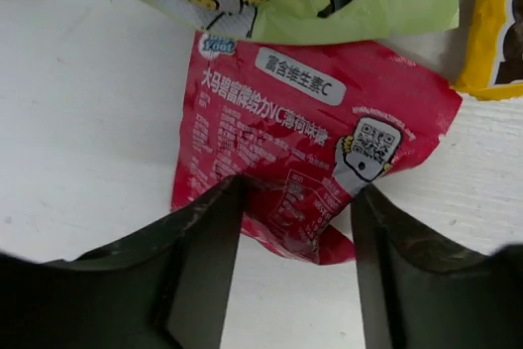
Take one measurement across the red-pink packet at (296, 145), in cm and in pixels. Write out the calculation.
Actual size ~ 8.1 cm
Edge pixels: (181, 128), (419, 164)
Size in the image = sqrt((419 - 181)**2 + (164 - 128)**2) = 241 px
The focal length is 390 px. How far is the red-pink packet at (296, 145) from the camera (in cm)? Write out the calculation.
Depth = focal length * actual size / size in the image = 390 * 8.1 / 241 = 13.1 cm
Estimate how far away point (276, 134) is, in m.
0.12
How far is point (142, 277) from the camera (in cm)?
6.4
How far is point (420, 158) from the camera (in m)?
0.12
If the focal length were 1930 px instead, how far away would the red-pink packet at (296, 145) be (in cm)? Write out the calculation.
Depth = focal length * actual size / size in the image = 1930 * 8.1 / 241 = 64.9 cm
